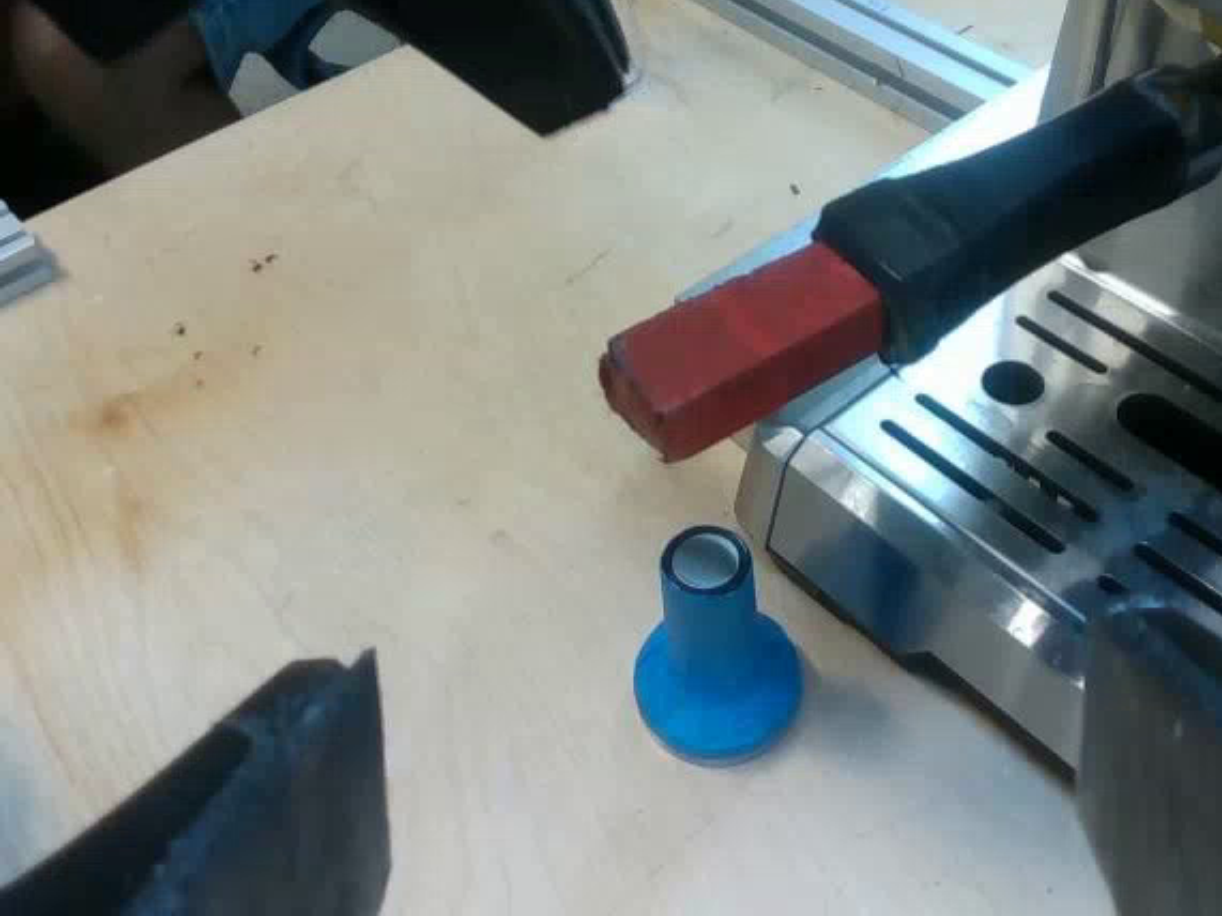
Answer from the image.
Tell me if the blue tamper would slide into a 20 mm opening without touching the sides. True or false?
false
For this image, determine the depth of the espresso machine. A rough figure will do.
approximately 388 mm
